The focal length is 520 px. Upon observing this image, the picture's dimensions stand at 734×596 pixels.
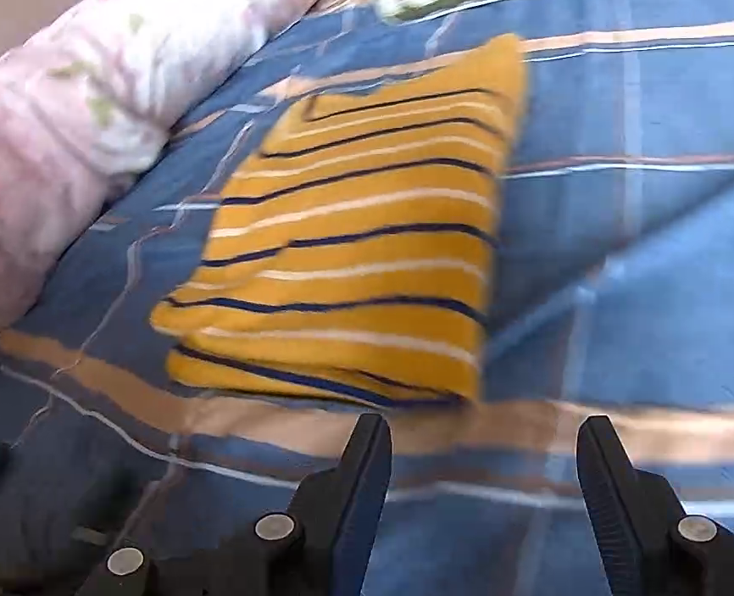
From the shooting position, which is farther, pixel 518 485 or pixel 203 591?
pixel 518 485

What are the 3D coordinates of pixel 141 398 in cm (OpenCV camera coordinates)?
(-15.4, 6.6, 32.2)

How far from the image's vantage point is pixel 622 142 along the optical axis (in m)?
0.301

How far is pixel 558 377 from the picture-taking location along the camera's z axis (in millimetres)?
212

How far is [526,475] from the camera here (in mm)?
188

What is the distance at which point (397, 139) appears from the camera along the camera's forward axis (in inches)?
12.04

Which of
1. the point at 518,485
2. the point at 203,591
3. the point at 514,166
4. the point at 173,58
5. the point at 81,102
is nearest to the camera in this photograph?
the point at 203,591

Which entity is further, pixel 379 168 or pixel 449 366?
pixel 379 168

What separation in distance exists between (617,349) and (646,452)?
0.051m

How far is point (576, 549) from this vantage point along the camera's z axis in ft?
0.537

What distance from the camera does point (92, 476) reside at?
278mm

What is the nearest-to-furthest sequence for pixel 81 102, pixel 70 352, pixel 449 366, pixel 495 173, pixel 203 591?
pixel 203 591 < pixel 449 366 < pixel 495 173 < pixel 70 352 < pixel 81 102

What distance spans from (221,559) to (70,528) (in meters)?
0.263

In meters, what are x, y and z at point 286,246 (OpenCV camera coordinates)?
(-0.047, -0.030, 0.302)

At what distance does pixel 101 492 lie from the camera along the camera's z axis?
10.48 inches

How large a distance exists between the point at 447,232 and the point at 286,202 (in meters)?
0.118

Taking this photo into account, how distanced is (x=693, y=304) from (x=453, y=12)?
21.22 inches

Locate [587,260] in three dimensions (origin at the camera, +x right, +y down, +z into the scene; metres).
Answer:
(0.111, -0.019, 0.248)

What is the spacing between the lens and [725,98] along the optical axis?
29.4 cm

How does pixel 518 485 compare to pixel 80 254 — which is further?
pixel 80 254

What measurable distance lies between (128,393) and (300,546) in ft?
0.978

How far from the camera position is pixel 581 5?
1.564 feet

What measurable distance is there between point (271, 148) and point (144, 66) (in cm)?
35.2
